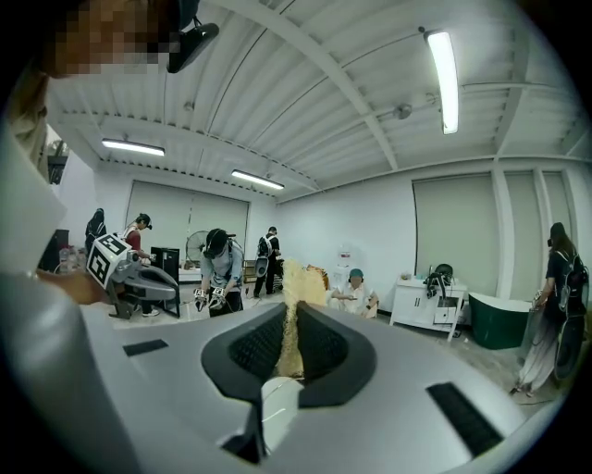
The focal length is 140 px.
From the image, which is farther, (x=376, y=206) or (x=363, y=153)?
(x=376, y=206)

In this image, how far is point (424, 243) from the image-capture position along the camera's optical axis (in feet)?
6.311

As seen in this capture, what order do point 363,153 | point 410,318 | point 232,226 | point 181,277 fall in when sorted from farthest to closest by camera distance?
point 232,226 → point 181,277 → point 363,153 → point 410,318

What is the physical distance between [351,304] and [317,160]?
8.536 feet

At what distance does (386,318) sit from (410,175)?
2.682 meters

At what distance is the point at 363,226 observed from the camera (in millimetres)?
2734

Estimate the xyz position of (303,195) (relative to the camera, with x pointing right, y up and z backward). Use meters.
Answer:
(0.239, 1.165, -4.110)

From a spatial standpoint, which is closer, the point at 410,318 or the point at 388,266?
the point at 410,318

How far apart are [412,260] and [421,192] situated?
1268mm

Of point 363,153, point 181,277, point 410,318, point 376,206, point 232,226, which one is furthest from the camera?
point 232,226

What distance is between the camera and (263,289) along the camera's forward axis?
357.8 centimetres

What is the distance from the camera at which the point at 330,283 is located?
3160 mm

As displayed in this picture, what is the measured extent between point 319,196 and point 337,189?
0.555m

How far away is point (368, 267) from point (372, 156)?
2.114m

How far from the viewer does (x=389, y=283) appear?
2.221 meters

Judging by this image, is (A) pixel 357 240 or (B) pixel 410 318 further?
(A) pixel 357 240

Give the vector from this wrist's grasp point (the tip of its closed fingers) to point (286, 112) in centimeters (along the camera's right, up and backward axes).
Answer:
(-11.5, 159.8, -132.3)

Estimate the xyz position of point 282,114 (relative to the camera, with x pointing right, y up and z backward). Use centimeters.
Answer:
(-17.2, 154.3, -145.9)

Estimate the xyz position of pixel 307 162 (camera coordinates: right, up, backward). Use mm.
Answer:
(234, 1448, -2614)

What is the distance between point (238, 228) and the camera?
429.0 centimetres

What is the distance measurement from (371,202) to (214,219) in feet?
13.775

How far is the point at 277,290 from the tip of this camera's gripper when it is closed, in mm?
3737

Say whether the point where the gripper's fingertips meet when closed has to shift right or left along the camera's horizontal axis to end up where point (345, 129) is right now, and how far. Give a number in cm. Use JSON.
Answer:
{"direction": "right", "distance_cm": 69.1}

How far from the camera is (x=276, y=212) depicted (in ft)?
16.501

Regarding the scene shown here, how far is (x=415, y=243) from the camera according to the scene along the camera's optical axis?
1985mm

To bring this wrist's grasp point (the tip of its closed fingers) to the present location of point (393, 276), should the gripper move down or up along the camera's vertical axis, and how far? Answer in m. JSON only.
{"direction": "down", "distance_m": 0.720}

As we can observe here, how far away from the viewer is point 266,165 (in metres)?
2.515
